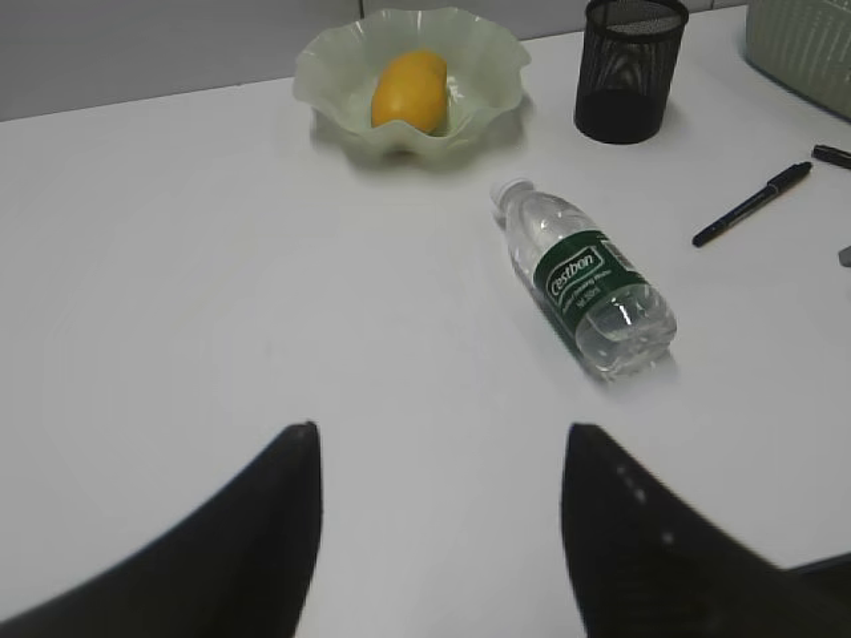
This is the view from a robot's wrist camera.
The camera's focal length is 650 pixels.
what depth is the bottle seen at x=618, y=322 at
Options: 0.395 m | 0.862 m
0.395 m
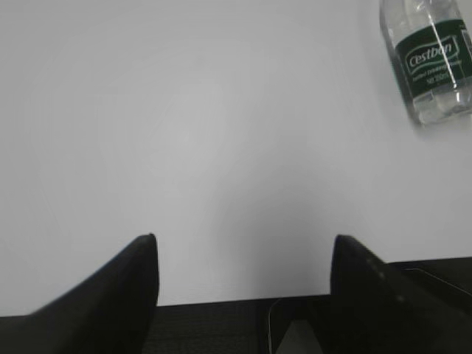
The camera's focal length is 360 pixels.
what depth is the bottle seen at x=426, y=32 at
Options: 0.176 m | 0.098 m | 0.316 m
0.316 m
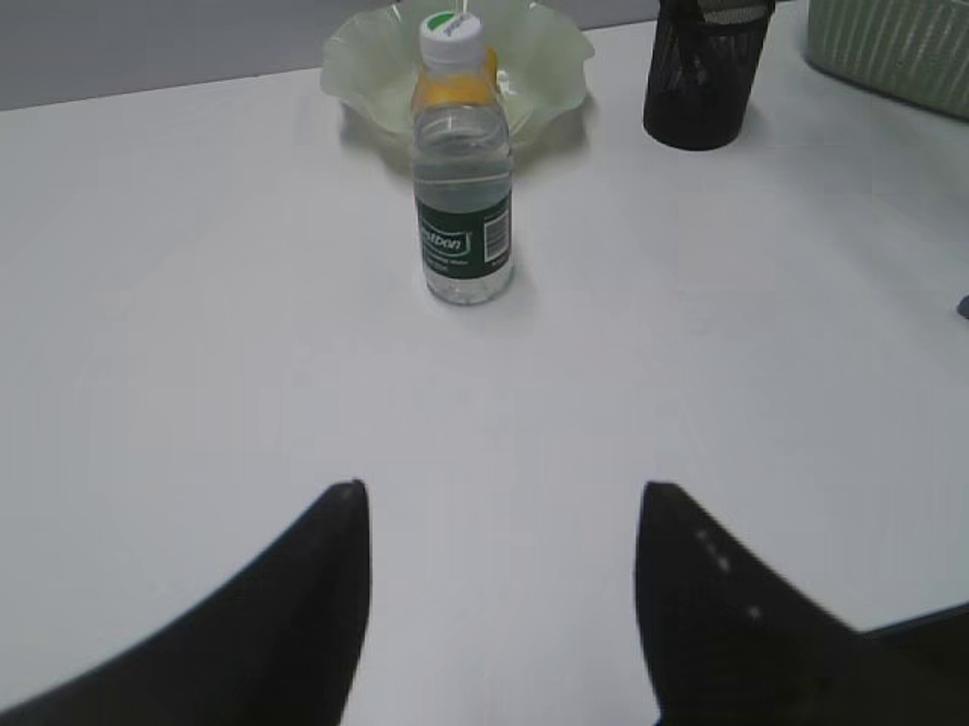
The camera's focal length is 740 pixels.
what depth is the bottle seen at x=462, y=144 at
Options: 0.216 m | 0.396 m
0.396 m
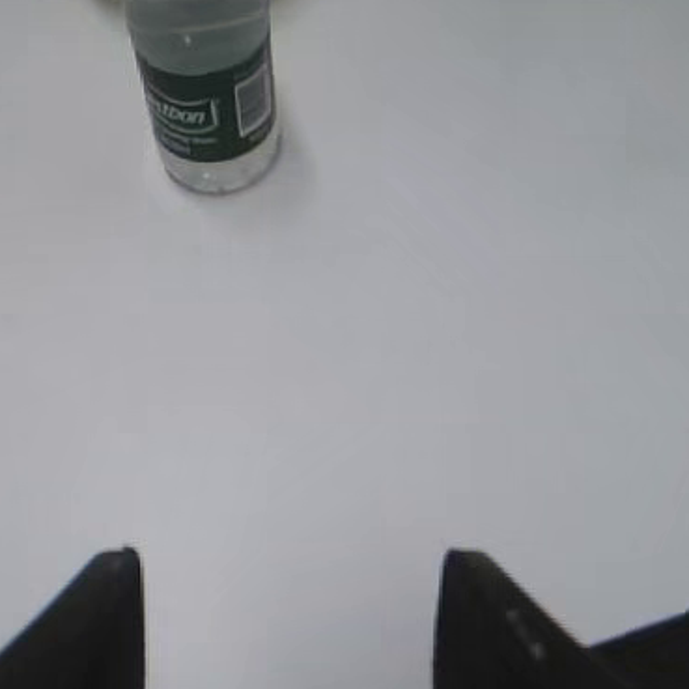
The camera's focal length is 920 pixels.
what depth is the bottle seen at x=198, y=21 at
Options: 0.238 m | 0.517 m | 0.351 m
0.351 m
